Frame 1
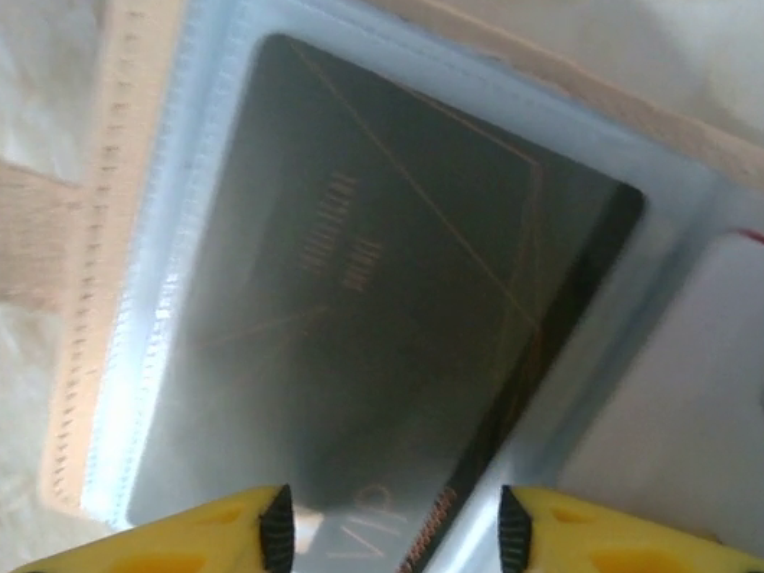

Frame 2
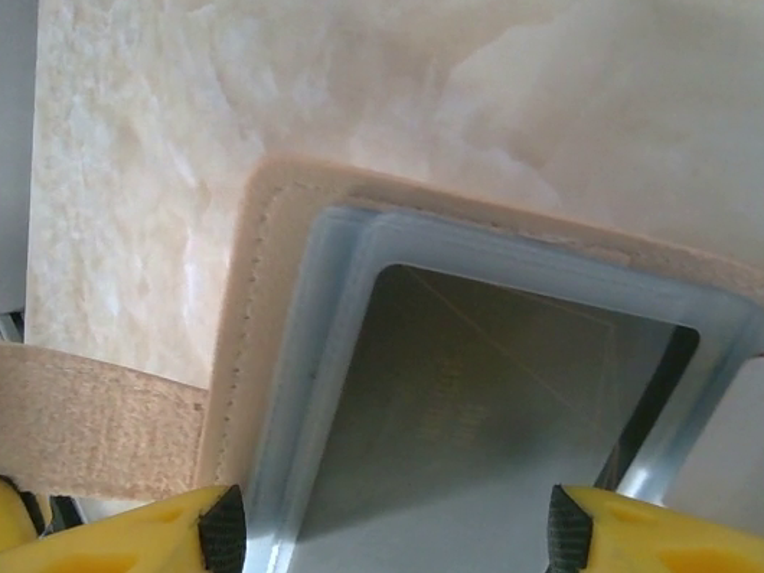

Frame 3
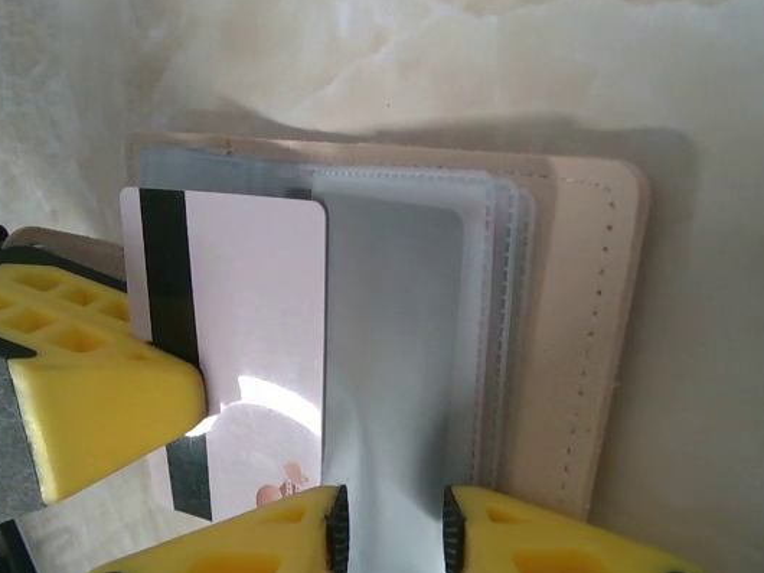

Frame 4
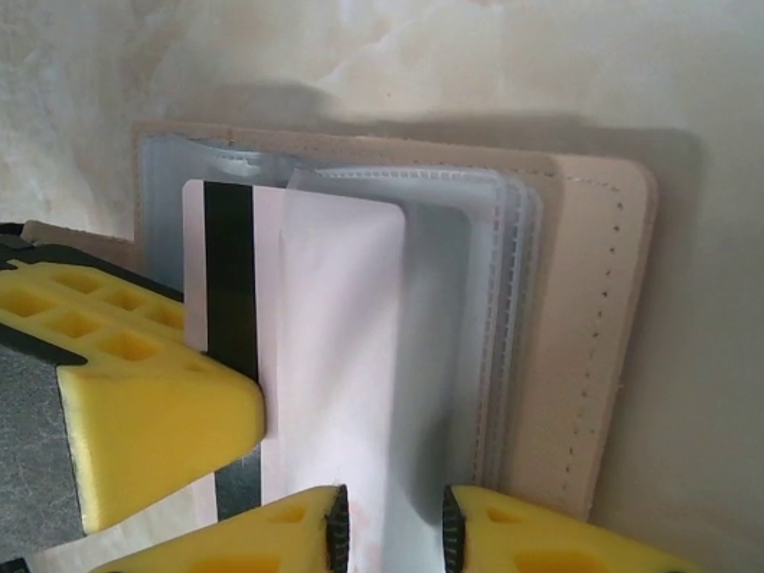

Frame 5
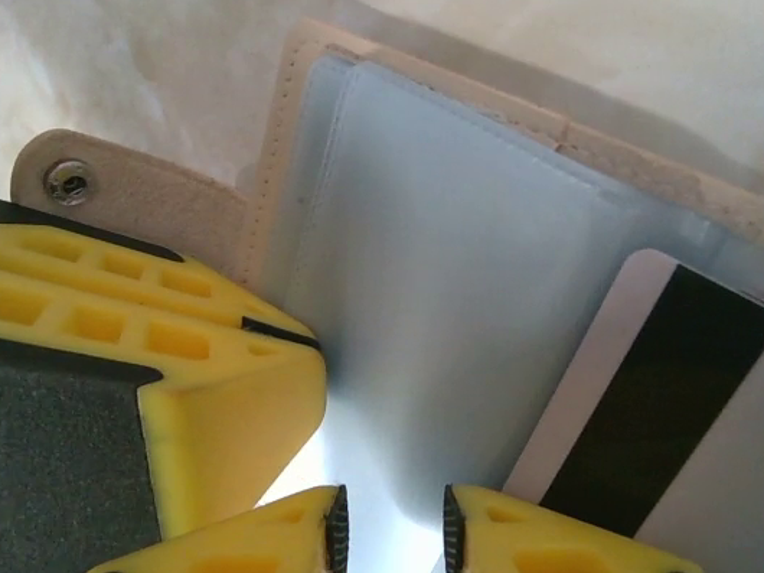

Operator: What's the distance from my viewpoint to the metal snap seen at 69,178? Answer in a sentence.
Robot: It's roughly 12.3 centimetres from the lens.
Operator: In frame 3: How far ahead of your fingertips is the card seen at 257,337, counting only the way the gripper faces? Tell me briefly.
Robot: Approximately 3.8 centimetres.
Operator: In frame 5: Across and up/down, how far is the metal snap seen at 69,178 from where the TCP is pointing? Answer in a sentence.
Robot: Move the gripper 7.1 centimetres left and 4.3 centimetres up.
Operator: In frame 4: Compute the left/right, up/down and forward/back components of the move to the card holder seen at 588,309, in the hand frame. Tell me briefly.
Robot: Should be 2.7 centimetres right, 3.6 centimetres up and 0.3 centimetres forward.
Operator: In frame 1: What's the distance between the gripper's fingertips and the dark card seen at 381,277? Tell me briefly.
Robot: Looks like 3.9 centimetres.
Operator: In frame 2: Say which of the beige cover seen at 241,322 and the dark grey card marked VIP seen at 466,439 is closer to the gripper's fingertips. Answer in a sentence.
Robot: Pretty sure it's the dark grey card marked VIP.
